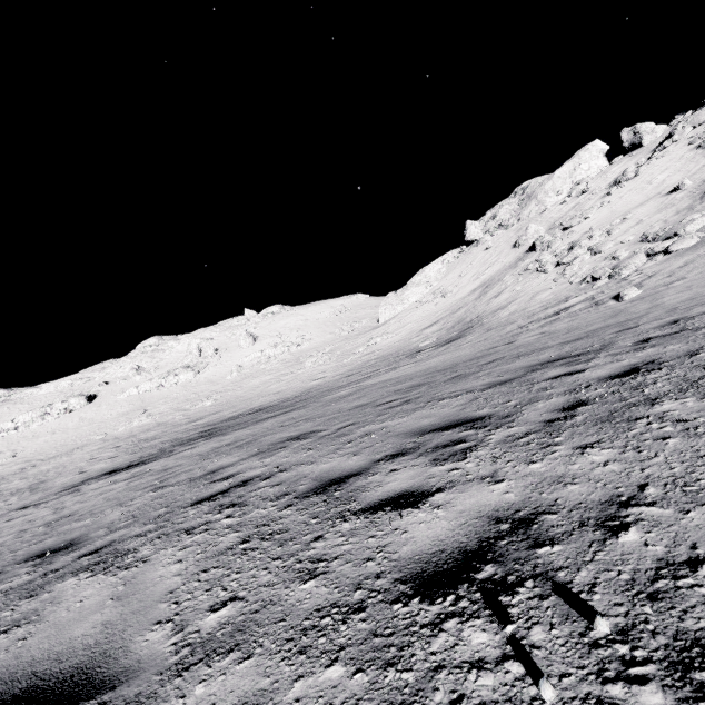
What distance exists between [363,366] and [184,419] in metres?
19.9

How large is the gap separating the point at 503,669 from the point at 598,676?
0.98ft

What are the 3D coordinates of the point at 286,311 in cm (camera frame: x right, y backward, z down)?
(-1279, -6870, -779)

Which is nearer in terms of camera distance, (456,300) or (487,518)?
(487,518)

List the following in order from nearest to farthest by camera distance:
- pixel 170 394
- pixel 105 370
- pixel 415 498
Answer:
1. pixel 415 498
2. pixel 170 394
3. pixel 105 370

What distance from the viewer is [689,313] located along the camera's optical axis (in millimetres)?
7801

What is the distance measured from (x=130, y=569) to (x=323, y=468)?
2158 mm

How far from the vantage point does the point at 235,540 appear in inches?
126

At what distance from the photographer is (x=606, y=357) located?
6.04 meters

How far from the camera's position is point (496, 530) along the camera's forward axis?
2121 millimetres

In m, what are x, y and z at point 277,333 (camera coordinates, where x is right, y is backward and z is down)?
(-12.66, -59.97, -3.24)

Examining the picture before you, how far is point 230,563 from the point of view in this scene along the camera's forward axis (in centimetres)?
280

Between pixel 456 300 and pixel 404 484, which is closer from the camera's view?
pixel 404 484

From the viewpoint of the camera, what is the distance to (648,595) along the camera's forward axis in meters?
1.38

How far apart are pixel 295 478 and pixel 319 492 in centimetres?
86

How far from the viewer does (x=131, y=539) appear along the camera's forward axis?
13.9ft

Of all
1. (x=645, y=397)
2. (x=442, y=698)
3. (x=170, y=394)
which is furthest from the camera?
(x=170, y=394)

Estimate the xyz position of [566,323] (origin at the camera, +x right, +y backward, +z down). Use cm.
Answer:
(868, -1442, -119)

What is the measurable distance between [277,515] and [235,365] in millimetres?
49104

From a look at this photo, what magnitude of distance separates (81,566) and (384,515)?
3516 millimetres

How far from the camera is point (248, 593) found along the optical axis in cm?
231

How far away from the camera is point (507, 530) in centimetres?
209

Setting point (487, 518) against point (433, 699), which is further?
point (487, 518)
